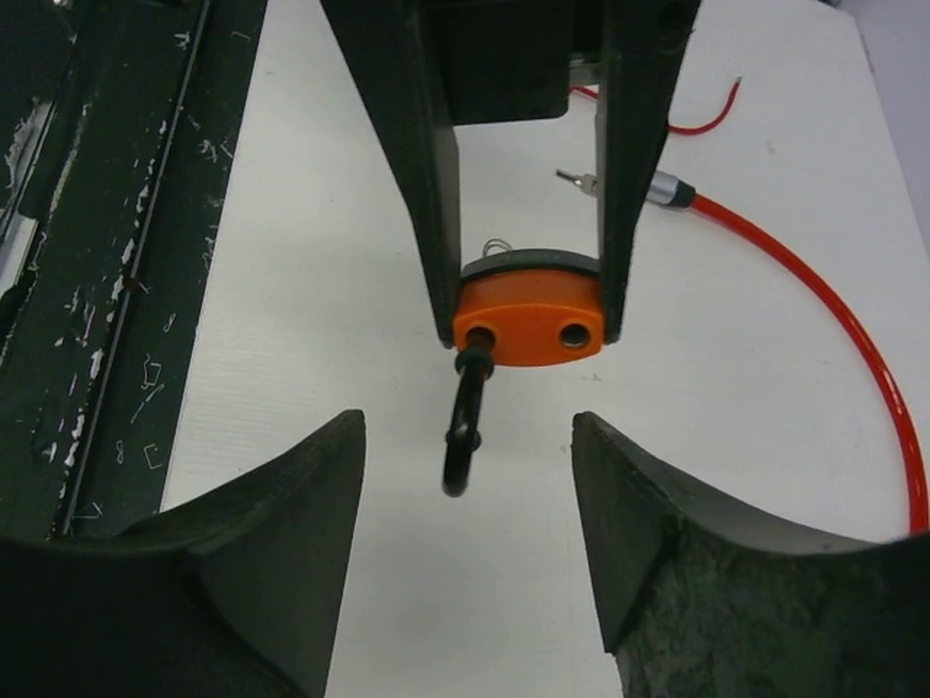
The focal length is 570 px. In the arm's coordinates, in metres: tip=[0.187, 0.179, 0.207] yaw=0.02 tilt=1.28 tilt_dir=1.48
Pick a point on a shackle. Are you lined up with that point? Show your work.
Shackle: at (465, 436)
Spot straight below the gripper: (467, 426)
Offset right in the picture ≈ -0.006 m
Offset up in the picture ≈ -0.007 m
Picture right, in the arm's axes = (cos(yaw), sin(yaw)) = (cos(0.02), sin(0.02)) = (1.000, 0.020)
Picture up, in the arm's axes = (-sin(yaw), cos(yaw)) = (-0.020, 1.000)
Move = offset right * picture right + offset up * picture up = -0.006 * (1.000, 0.020) + (-0.007) * (-0.020, 1.000) = (-0.006, -0.007) m
Goal = tip + move = (0.187, 0.179) + (-0.006, -0.007) = (0.181, 0.172) m
Distance to move = sqrt((-0.006)^2 + (-0.007)^2) = 0.009 m
Lined up (within 0.02 m)? 0.009 < 0.02, so yes
